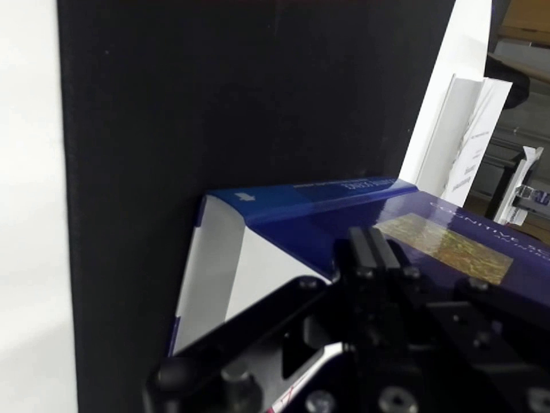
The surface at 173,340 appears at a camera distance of 24.2 cm.
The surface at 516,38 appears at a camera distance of 317.0 cm.
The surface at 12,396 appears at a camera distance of 17.8 cm.
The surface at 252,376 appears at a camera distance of 9.1 cm.
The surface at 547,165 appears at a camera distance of 288.3 cm.
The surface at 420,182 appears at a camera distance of 51.9 cm.
